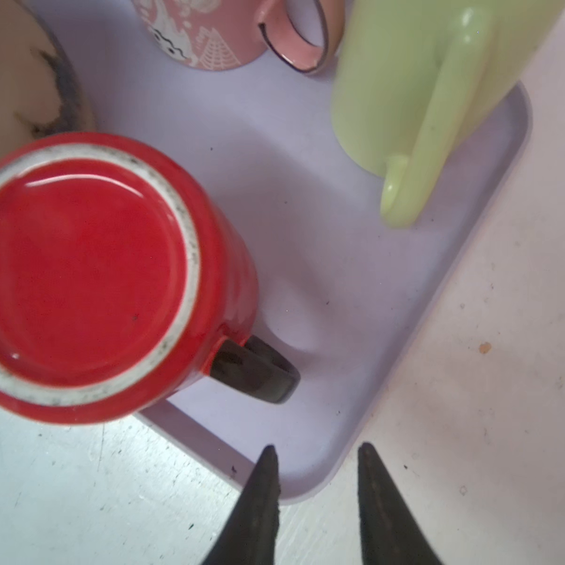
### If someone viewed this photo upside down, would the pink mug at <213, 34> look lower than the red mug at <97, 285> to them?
yes

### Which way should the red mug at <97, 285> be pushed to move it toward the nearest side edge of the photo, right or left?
left

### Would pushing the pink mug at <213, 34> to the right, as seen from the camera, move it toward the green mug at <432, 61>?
yes

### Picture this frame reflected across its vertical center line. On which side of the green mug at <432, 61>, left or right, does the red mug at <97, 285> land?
right

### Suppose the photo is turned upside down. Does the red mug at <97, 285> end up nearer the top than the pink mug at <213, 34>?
yes

